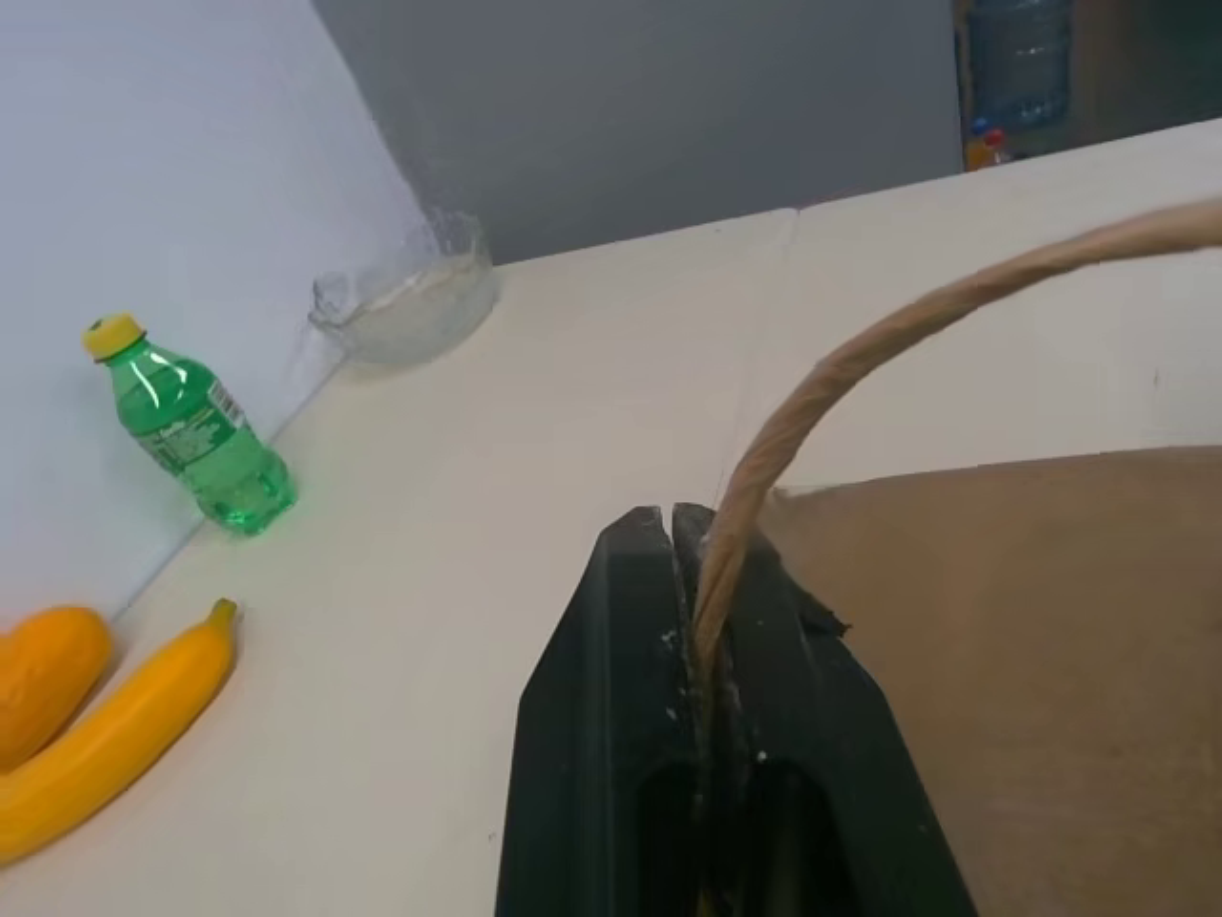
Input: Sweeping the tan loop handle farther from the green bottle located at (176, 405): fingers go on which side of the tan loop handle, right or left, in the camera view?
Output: left
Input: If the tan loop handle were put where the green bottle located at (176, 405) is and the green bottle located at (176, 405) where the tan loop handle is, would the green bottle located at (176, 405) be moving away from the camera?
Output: no
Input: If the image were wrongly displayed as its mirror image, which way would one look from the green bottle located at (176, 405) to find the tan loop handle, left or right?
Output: left
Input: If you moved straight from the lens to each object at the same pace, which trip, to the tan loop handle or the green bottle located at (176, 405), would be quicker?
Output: the tan loop handle
